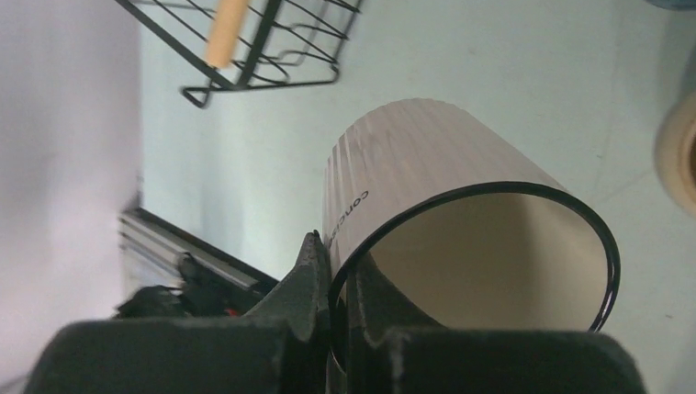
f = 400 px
Depth reading at pixel (x=658, y=252) in cm? Number only.
30.5
How far back from the lens is pixel (x=365, y=298) in cm? Number only.
8.8
Of pixel (x=473, y=95) and pixel (x=192, y=280), is the latter farther from the camera?
yes
Of pixel (x=583, y=50) and pixel (x=420, y=232), which is a longer way from the camera?
pixel (x=583, y=50)
Work out how far pixel (x=0, y=28) is from the camera's viewpoint. Give it in cm. Number only.
55.0
